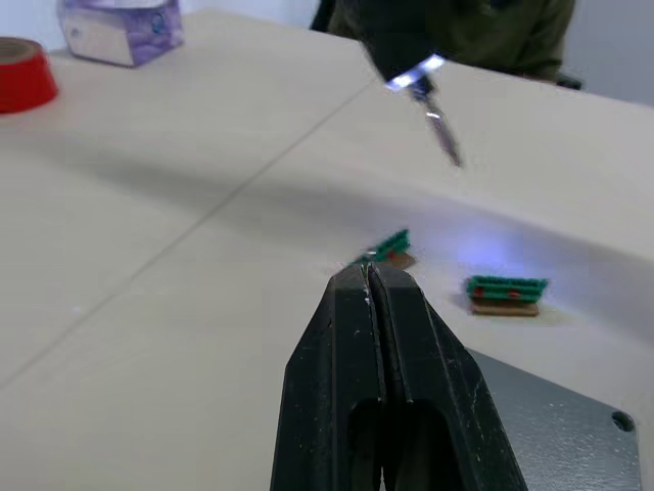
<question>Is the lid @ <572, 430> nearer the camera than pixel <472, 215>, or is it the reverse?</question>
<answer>lid @ <572, 430></answer>
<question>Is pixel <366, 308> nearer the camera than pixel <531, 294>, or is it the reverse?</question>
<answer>pixel <366, 308></answer>
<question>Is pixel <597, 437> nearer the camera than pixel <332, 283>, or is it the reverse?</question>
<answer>pixel <332, 283></answer>
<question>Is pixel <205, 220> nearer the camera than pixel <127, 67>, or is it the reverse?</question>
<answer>pixel <205, 220></answer>
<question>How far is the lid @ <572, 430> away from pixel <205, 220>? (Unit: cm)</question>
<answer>26.2</answer>
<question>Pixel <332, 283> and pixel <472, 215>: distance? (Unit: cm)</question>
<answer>28.3</answer>
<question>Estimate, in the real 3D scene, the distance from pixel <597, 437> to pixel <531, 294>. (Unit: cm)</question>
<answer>11.0</answer>
